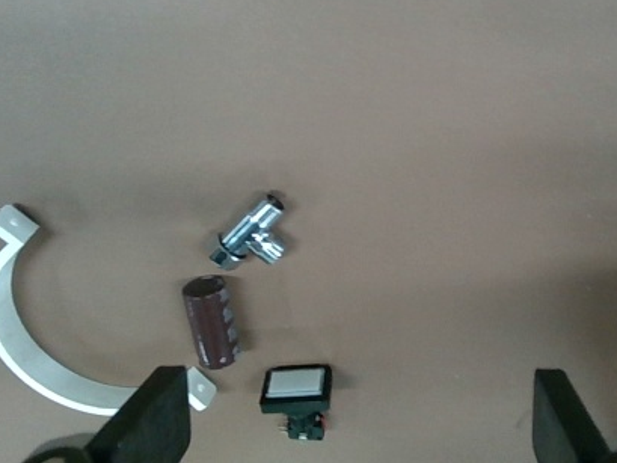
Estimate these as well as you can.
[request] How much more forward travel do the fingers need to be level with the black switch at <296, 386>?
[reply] 9.9 inches from the fingertips.
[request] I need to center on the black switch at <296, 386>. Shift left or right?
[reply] That's left.
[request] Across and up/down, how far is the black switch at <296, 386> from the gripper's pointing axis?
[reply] Shift 2.5 inches to the left and 4.4 inches down.
